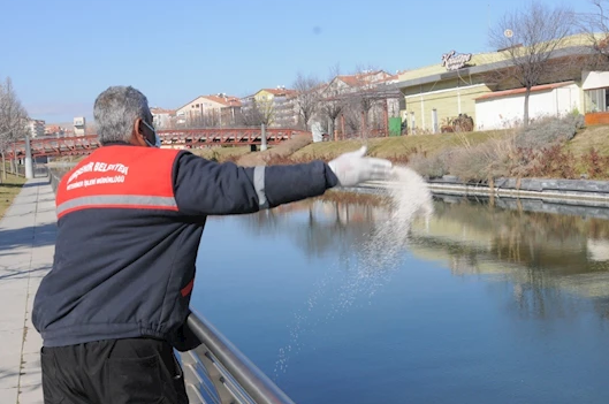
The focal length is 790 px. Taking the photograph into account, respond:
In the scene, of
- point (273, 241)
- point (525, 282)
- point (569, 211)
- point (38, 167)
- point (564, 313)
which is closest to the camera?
point (564, 313)

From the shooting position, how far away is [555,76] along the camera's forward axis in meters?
44.5

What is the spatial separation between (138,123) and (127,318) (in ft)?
2.32

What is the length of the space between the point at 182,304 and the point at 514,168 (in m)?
27.5

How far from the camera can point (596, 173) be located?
2728 centimetres

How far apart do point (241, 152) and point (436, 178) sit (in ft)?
60.1

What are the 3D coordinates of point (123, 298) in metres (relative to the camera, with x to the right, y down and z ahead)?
(-0.60, 0.32, 2.60)

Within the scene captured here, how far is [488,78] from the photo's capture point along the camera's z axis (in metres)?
53.7

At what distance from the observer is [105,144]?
2.93 m

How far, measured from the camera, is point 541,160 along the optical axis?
29429 millimetres

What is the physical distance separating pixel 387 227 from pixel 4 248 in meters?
8.74

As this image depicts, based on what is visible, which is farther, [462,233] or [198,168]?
[462,233]

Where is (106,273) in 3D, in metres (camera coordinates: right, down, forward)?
(-0.66, 0.24, 2.63)

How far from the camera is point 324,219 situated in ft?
72.7

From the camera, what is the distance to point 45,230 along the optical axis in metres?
18.8

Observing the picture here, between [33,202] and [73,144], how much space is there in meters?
29.6

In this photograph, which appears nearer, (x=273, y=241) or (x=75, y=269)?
(x=75, y=269)

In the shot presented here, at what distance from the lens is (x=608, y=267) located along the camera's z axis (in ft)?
44.6

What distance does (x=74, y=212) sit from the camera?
2744 mm

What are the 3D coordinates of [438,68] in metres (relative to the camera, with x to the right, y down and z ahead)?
(9.85, -9.87, 59.09)

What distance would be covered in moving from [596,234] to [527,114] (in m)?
26.3

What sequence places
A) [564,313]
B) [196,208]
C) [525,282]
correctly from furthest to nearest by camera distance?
1. [525,282]
2. [564,313]
3. [196,208]

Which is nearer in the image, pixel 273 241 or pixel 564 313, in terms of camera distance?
pixel 564 313
